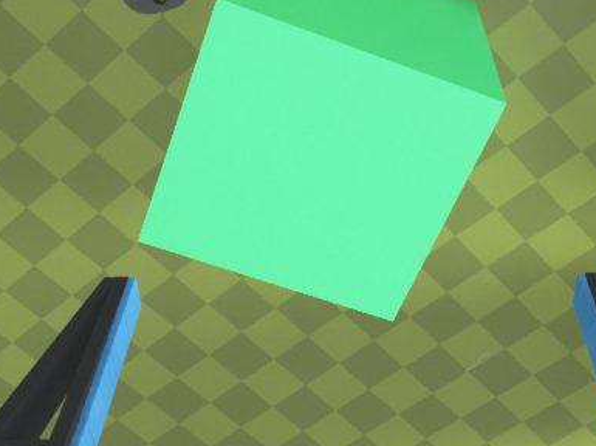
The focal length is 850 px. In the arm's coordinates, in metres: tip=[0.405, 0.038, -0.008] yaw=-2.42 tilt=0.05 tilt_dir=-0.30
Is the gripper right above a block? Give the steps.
Block: pixel (325, 124)
Going straight down, the gripper lands at: (362, 115)
Offset right in the picture ≈ -0.008 m
Offset up in the picture ≈ -0.003 m
Picture right, in the arm's axes = (cos(yaw), sin(yaw)) = (cos(-2.42), sin(-2.42)) = (-0.751, -0.661)
Picture up, in the arm's axes = (-sin(yaw), cos(yaw)) = (0.661, -0.751)
Move = offset right * picture right + offset up * picture up = -0.008 * (-0.751, -0.661) + (-0.003) * (0.661, -0.751) = (0.004, 0.008) m
Target = tip + move = (0.405, 0.038) + (0.004, 0.008) = (0.409, 0.046) m
Distance to move = sqrt(0.004^2 + 0.008^2) = 0.009 m
Lined up (within 0.02 m)? 0.009 < 0.02, so yes
